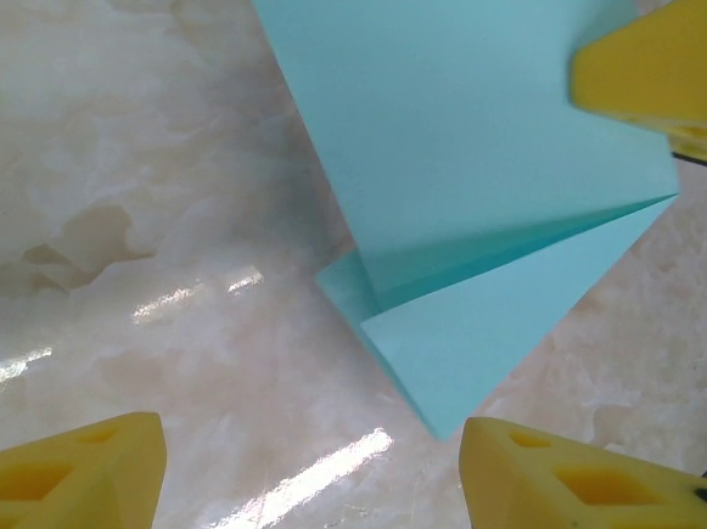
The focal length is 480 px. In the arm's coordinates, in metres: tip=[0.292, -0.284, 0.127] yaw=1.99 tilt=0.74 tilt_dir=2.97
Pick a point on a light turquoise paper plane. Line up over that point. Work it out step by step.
Light turquoise paper plane: pixel (427, 73)
Going straight down, the gripper lands at: (184, 382)
Offset right in the picture ≈ 0.028 m
Offset up in the picture ≈ 0.083 m
Picture right, in the arm's axes = (cos(yaw), sin(yaw)) = (cos(1.99), sin(1.99)) = (-0.407, 0.913)
Picture up, in the arm's axes = (-sin(yaw), cos(yaw)) = (-0.913, -0.407)
Move = offset right × picture right + offset up × picture up = 0.028 × (-0.407, 0.913) + 0.083 × (-0.913, -0.407) = (-0.087, -0.008) m
Goal = tip + move = (0.292, -0.284) + (-0.087, -0.008) = (0.205, -0.292) m
Distance to move = √((-0.087)² + (-0.008)²) = 0.087 m
Lined up already (within 0.02 m)? 0.087 ≥ 0.02, so no
